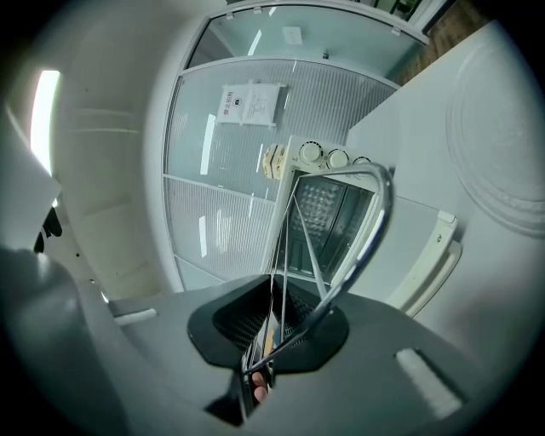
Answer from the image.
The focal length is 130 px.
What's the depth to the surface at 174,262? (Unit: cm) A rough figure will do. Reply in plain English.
155cm from the camera.
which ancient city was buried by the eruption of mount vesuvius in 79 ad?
pompeii
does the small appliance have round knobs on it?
yes, it has round knobs.
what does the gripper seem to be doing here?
it seems to be using a curved metal handle or rack near a small toaster oven, maybe to put it in or take it out.
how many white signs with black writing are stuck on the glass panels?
there's one white sign with black writing.
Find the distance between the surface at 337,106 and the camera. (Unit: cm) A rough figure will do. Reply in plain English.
I'd say 63cm.
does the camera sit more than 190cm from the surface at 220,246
No
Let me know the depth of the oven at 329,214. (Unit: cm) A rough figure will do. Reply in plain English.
Looks like 53cm.
